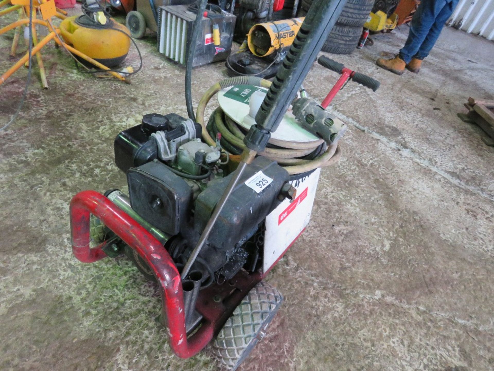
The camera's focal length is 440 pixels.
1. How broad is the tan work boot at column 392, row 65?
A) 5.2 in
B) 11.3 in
A
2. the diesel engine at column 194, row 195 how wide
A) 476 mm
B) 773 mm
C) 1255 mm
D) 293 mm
A
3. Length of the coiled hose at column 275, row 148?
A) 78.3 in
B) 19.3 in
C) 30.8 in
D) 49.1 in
B
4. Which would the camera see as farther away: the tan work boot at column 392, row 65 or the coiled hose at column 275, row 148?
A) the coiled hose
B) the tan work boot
B
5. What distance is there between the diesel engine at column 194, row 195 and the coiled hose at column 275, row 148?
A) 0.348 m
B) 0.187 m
A
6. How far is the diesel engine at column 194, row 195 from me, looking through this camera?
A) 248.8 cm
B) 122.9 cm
B
